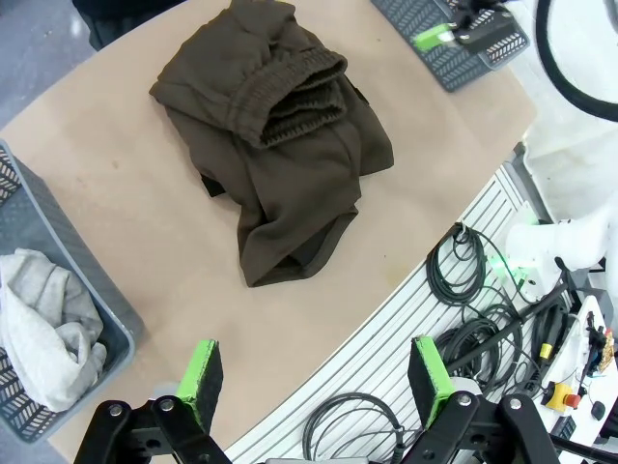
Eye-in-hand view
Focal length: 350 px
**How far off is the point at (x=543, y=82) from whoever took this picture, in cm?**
139.0

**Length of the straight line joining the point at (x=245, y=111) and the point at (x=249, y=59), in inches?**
2.5

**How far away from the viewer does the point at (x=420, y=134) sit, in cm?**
57.4

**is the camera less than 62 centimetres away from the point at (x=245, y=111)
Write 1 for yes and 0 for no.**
1

